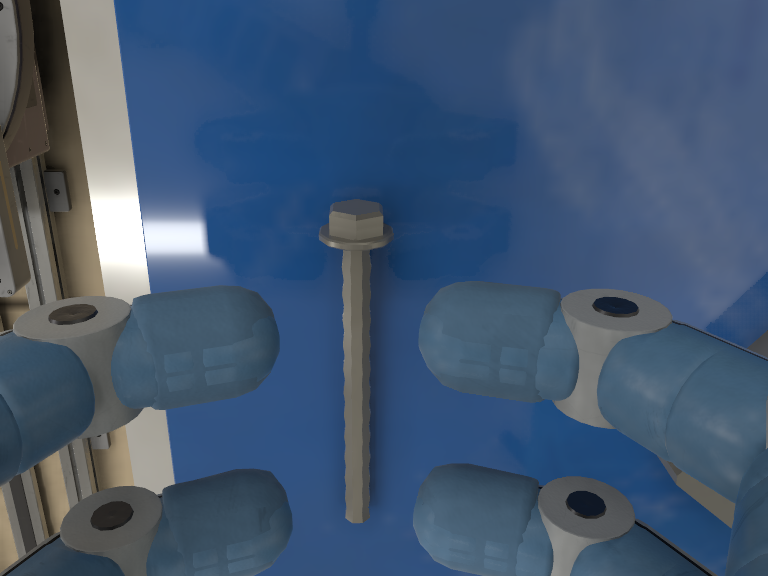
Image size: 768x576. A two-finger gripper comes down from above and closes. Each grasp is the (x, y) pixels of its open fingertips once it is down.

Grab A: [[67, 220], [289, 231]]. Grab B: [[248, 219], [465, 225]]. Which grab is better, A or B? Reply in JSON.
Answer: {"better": "B", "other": "misses"}

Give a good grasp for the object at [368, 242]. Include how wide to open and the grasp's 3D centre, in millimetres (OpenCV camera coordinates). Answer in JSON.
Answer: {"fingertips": [[357, 154], [357, 274]], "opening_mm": 31, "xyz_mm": [-7, -18, 173]}

